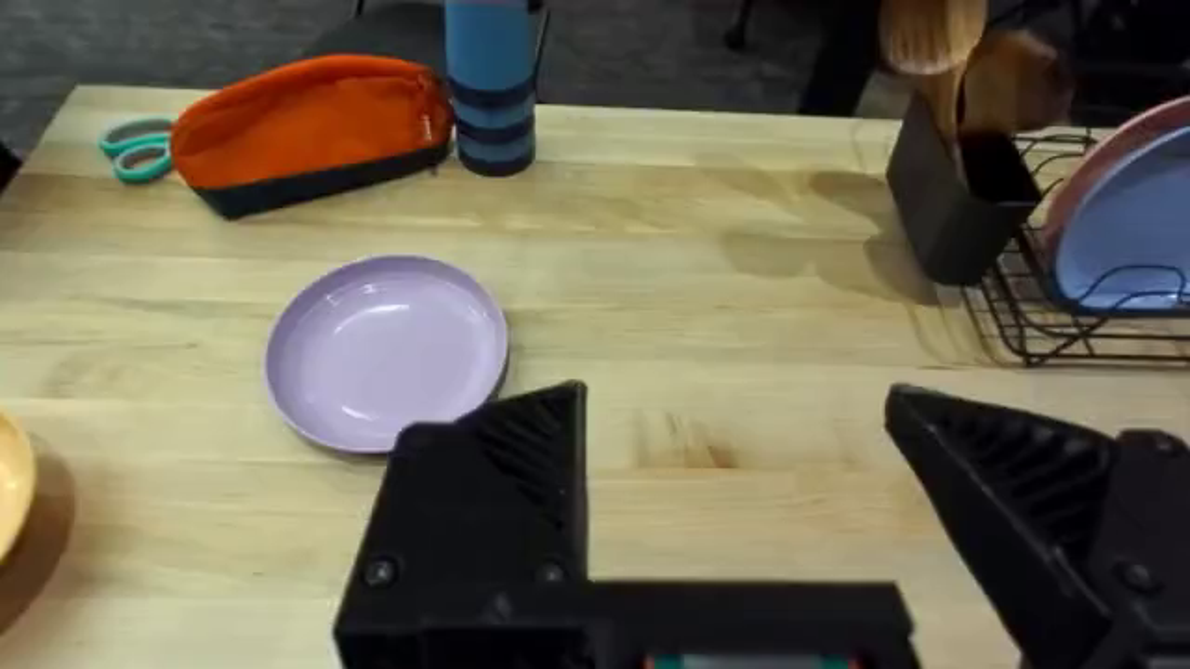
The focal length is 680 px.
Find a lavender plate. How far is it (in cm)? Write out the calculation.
Pixel: (385, 354)
Opposite edges: (274, 402), (490, 298)
Span in the image = sqrt((490 - 274)**2 + (402 - 298)**2) = 240 px
Actual span ~ 17.6 cm
Distance from the camera = focal length * actual span / span in the image = 680 * 17.6 / 240 = 49.9 cm
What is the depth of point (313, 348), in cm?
52.1
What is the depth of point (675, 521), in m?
0.470
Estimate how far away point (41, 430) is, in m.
0.479
